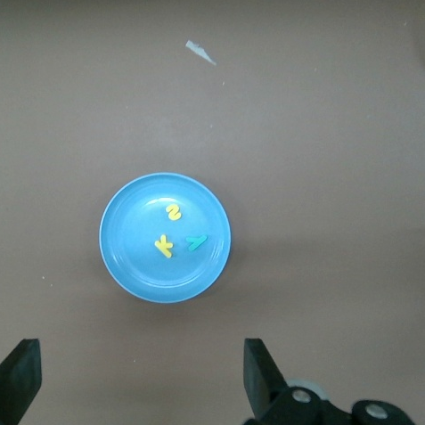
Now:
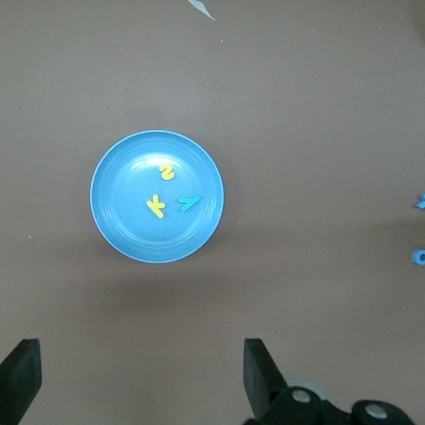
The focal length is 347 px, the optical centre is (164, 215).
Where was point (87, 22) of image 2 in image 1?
[94, 74]
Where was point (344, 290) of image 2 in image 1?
[362, 328]
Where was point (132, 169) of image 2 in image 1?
[139, 211]
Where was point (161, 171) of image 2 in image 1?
[168, 212]
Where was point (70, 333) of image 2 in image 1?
[84, 372]
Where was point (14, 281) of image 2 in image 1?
[30, 321]
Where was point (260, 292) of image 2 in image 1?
[273, 330]
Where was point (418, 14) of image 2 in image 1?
[421, 47]
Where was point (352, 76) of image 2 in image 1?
[357, 110]
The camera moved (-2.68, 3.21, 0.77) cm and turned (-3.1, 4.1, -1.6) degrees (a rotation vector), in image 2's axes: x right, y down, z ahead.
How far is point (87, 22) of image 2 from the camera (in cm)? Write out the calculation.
In image 1: (94, 74)
Lens distortion: small
Without the rotation = (94, 74) rotated by (3.1, -4.1, 1.6) degrees = (70, 47)
Disparity in y = 47 - 22 = 25 px
Pixels from centre = 47 - 215 = -168 px
Depth = (focal length × move down - pixels from centre × move ahead) / disparity = (347 × 3.21 - (-168) × 0.77) / 25 = (1113.87 - (-129.36)) / 25 = 1243.23 / 25 = 49.7 cm
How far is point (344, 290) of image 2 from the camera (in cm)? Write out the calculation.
In image 1: (362, 328)
Lens distortion: small
Without the rotation = (362, 328) rotated by (3.1, -4.1, 1.6) degrees = (325, 309)
Disparity in x = 325 - 344 = -19 px
Pixels from centre = 325 - 164 = 161 px
Depth = (focal length × move right - pixels from centre × move ahead) / disparity = (347 × (-2.68) - 161 × 0.77) / (-19) = (-929.96 - 123.97) / (-19) = -1053.93 / (-19) = 55.5 cm
